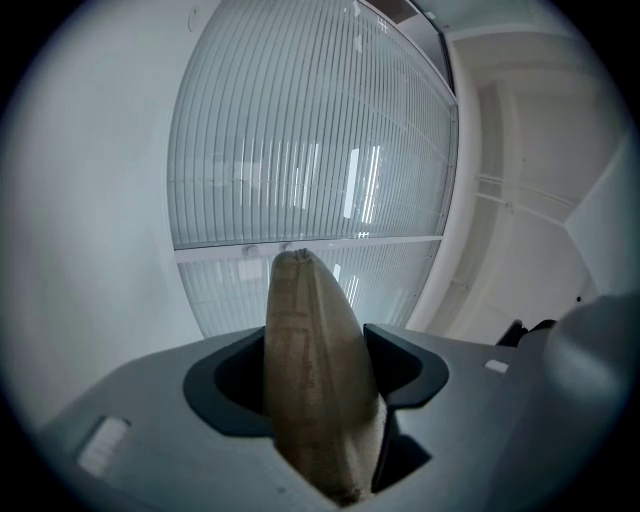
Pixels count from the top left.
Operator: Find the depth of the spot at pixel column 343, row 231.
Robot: 51.6 cm
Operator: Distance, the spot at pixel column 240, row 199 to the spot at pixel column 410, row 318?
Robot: 162.2 cm
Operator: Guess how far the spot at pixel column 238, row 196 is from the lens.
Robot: 31.8 cm
